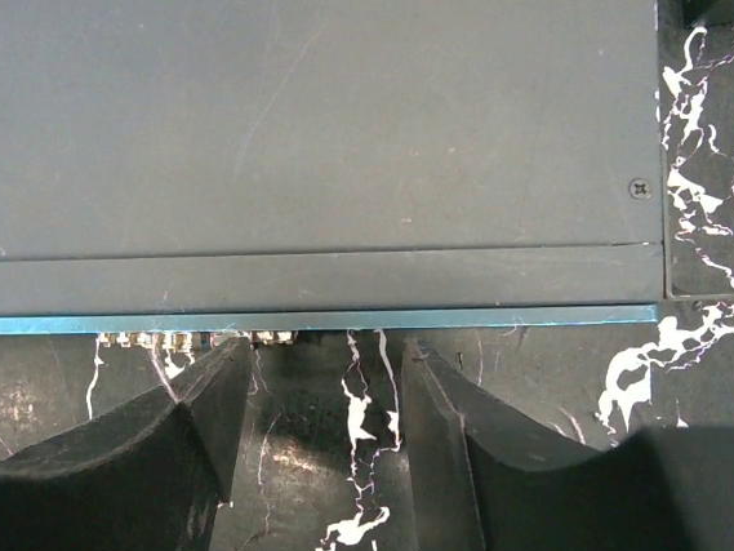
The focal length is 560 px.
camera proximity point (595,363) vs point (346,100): point (346,100)
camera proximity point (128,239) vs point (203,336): point (128,239)
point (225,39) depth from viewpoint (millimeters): 152
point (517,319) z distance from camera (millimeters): 148
